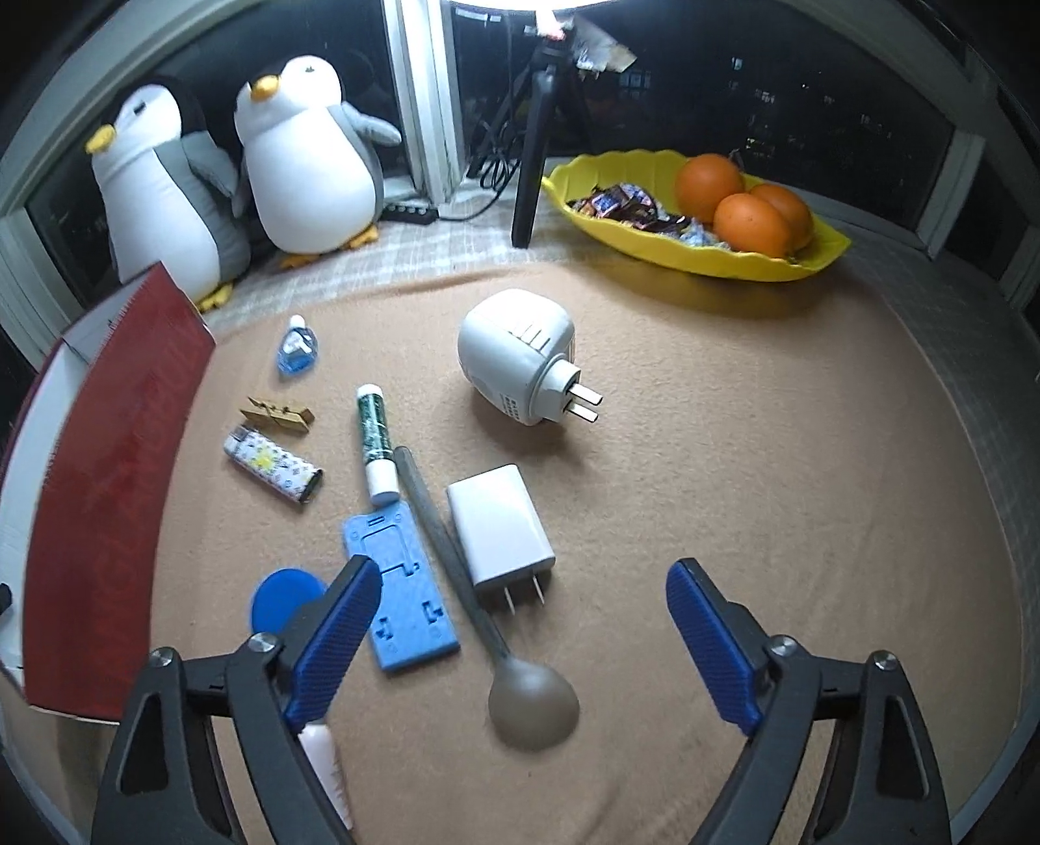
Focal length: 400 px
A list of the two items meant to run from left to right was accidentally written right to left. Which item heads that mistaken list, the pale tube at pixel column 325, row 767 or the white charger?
the white charger
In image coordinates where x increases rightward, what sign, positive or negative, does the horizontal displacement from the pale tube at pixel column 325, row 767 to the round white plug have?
positive
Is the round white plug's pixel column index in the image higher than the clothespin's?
yes
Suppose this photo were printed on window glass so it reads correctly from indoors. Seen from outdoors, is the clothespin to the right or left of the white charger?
right
